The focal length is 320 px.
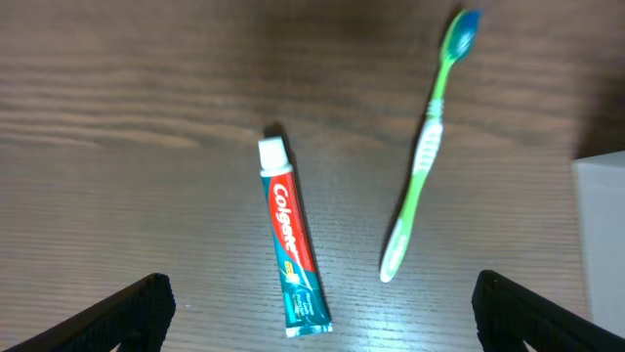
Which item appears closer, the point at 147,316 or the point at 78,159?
the point at 147,316

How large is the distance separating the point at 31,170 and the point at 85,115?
2.39 inches

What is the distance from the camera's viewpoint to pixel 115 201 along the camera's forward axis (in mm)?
233

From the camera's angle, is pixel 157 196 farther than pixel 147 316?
Yes

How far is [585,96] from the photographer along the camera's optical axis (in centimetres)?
20.6

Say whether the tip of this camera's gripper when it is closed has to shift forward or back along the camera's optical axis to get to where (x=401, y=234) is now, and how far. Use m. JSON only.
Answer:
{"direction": "forward", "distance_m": 0.120}

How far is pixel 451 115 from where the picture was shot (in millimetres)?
212

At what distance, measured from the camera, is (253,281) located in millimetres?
235

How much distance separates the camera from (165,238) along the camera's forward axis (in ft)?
0.770

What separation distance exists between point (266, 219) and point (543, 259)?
0.198 meters

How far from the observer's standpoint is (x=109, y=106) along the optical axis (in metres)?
0.224

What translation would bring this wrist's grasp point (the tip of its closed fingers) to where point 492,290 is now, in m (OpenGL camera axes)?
(0.049, 0.003, 0.010)

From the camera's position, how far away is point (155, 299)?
0.087 metres

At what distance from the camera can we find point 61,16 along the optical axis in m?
0.219

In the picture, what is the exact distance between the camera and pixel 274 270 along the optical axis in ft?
0.765

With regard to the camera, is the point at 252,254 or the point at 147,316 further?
the point at 252,254

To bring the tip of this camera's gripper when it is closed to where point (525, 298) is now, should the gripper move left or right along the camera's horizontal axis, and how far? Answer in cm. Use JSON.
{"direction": "right", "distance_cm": 5.0}

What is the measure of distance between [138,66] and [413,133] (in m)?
0.196

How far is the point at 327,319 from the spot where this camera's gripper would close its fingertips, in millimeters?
152

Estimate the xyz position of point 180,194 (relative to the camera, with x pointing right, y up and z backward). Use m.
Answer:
(-0.098, -0.013, -0.230)

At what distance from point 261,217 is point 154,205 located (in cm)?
7.9

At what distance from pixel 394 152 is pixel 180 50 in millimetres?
163

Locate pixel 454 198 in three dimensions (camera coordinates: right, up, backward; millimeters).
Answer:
(97, -15, -219)

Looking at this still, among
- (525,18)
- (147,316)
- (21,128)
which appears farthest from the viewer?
(21,128)

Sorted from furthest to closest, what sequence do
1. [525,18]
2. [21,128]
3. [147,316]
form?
[21,128] > [525,18] > [147,316]

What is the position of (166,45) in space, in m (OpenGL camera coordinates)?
(-0.102, 0.090, -0.217)

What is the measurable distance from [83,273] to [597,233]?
1.191 feet
